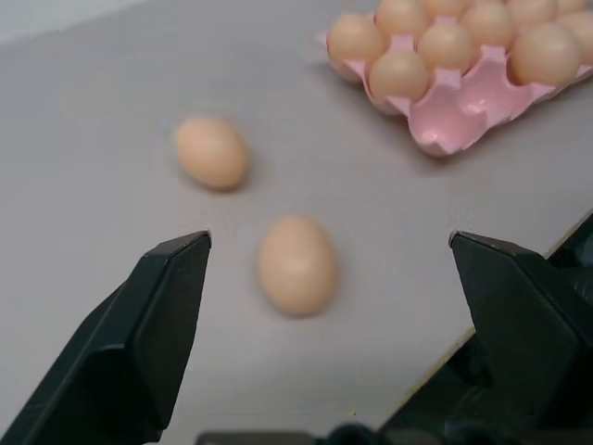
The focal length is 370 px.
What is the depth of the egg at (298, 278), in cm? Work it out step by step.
True size ≈ 5.0 cm
Edge pixels: (298, 215), (298, 315)
Apparent size = 315 − 215 = 100 px
Depth = focal length × true size / apparent size = 370 × 5.0 / 100 = 18.5 cm
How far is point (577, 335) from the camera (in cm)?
5.9
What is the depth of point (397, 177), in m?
0.232
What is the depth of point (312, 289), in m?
0.168
